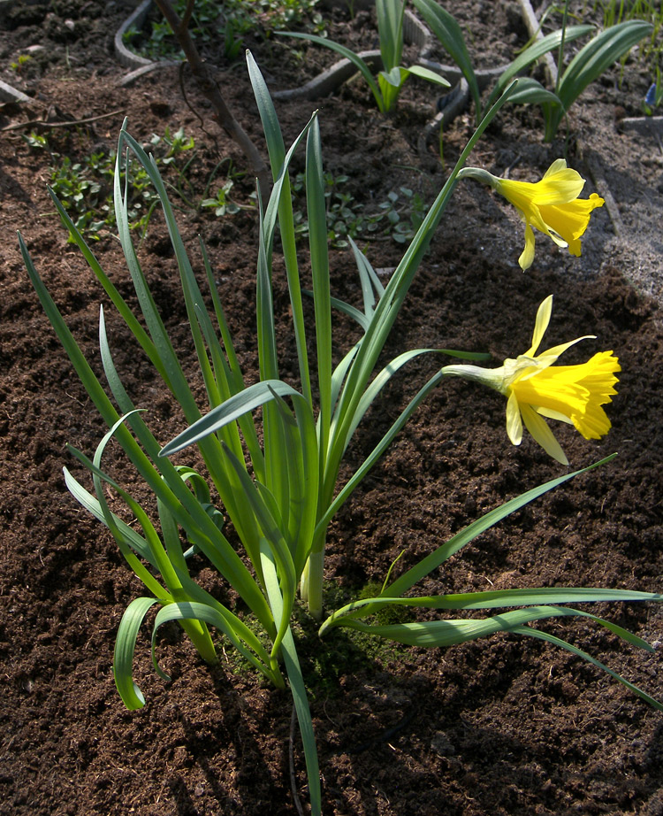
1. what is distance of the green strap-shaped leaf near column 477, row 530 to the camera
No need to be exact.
About 50 centimetres from the camera.
